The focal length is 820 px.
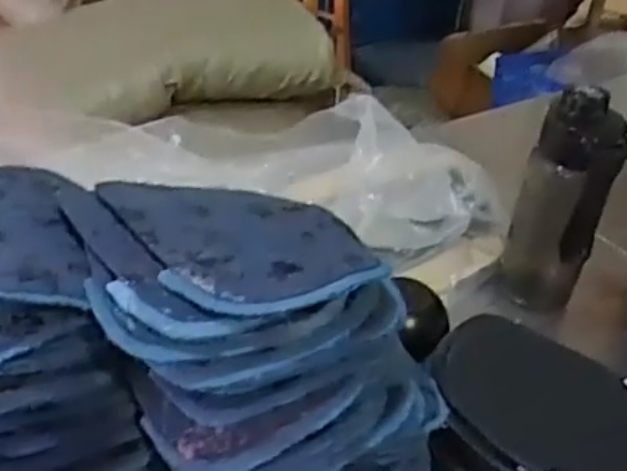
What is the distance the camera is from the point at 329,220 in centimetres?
47.0

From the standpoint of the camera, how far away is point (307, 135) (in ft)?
2.949

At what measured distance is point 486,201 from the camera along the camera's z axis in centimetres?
87.2

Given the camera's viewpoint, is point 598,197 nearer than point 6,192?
No

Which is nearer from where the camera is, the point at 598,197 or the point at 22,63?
the point at 598,197

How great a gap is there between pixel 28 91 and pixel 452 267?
4.941ft

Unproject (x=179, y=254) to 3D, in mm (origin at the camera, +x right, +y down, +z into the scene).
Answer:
(-65, 9, 403)

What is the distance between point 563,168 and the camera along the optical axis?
2.425 feet

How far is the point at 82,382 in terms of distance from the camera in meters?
0.428

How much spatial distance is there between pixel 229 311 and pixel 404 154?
0.512 m

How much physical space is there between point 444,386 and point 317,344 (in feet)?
0.574

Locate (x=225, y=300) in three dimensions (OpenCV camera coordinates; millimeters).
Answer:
(-40, 30, 377)

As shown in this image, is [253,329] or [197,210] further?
[197,210]

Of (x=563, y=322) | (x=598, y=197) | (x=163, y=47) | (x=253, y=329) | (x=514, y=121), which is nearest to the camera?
(x=253, y=329)

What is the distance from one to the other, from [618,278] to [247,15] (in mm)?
1374

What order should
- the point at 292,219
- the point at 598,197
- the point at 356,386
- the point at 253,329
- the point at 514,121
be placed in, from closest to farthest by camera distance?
the point at 253,329
the point at 356,386
the point at 292,219
the point at 598,197
the point at 514,121

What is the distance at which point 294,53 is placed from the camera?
85.28 inches

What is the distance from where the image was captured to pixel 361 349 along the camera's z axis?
414 mm

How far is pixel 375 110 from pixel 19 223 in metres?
0.524

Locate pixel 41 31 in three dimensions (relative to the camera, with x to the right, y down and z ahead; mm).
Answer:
(-654, -492, 2012)

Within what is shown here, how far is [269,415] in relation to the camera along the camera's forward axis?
41.0cm

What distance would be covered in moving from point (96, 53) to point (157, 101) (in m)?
0.184

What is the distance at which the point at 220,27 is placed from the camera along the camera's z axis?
1.998 meters
